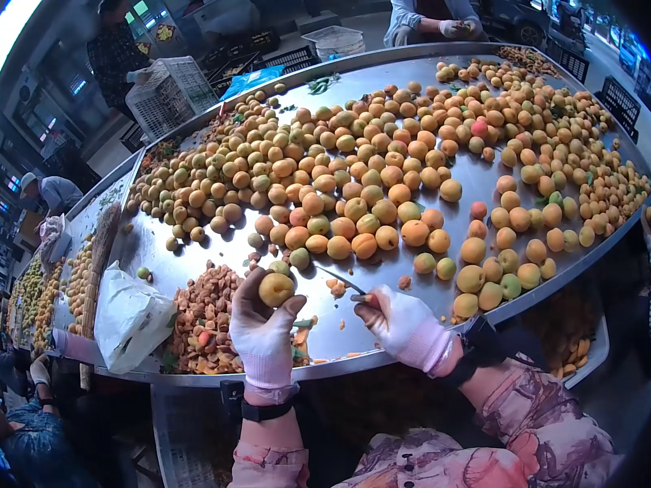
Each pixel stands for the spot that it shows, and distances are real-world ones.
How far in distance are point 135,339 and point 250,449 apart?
39.7 cm

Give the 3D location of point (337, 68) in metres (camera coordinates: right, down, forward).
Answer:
(0.063, -0.767, 0.901)

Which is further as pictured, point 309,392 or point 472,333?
point 309,392

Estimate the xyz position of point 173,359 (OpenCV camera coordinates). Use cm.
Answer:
(-34.1, 26.7, 44.9)

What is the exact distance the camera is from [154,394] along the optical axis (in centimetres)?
56.0

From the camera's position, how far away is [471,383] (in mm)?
238

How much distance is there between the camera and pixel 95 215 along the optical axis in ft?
3.183

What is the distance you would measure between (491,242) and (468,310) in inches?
6.68

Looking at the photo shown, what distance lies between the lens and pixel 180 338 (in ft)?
1.483

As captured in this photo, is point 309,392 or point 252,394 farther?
point 309,392

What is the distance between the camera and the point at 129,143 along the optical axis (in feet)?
6.610

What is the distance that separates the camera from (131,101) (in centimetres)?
90.2

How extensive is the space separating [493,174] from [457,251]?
0.275m

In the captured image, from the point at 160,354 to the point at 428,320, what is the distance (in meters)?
0.616

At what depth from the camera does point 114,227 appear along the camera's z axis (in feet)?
2.191

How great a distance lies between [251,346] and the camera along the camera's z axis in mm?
270

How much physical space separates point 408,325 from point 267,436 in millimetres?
229

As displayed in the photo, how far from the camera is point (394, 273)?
494 millimetres

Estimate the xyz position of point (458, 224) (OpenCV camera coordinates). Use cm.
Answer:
(29.1, -4.2, 49.1)

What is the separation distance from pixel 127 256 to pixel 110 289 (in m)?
0.319
